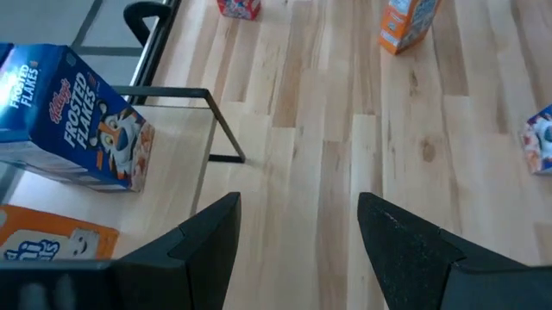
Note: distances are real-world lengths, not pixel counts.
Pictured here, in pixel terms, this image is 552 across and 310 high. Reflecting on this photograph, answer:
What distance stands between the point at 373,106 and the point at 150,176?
342 mm

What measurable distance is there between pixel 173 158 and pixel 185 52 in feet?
1.104

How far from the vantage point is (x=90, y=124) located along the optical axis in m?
0.208

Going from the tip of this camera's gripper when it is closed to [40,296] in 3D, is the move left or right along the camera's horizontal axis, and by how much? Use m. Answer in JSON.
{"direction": "left", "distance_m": 0.041}

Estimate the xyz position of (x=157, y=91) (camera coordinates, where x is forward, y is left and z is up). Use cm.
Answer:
(27.7, 12.0, 6.5)

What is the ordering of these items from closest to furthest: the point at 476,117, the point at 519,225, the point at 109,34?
the point at 519,225, the point at 476,117, the point at 109,34

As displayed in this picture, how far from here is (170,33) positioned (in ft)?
1.851

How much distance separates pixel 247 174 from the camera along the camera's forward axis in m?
0.426

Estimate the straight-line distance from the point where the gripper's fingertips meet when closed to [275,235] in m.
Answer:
0.290

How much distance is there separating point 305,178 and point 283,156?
5.0 cm

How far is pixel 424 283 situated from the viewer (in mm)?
66

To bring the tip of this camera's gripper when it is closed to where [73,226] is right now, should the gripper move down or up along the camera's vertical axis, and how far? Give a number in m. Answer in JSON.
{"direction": "down", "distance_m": 0.032}

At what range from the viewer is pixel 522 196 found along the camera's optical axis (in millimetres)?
367

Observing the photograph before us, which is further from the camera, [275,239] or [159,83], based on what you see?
[159,83]

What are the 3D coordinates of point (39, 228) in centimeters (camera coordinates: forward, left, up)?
(18.0, 15.5, -4.6)

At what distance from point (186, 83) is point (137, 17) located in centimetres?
19.4

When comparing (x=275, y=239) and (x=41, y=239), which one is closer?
(x=41, y=239)

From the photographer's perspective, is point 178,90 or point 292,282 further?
point 292,282

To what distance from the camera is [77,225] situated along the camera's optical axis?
0.686 feet

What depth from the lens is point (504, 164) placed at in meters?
0.385

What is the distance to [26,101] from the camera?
0.168m

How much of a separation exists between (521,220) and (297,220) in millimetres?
287

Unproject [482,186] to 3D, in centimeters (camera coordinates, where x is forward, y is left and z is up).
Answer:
(37.8, -28.0, -4.0)

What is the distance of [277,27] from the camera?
53.5 centimetres

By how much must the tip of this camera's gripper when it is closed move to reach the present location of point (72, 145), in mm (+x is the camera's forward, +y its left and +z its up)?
(83, 153, 27)

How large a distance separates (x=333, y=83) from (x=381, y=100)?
8.4cm

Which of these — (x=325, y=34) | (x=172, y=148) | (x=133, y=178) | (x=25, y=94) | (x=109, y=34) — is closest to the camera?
(x=25, y=94)
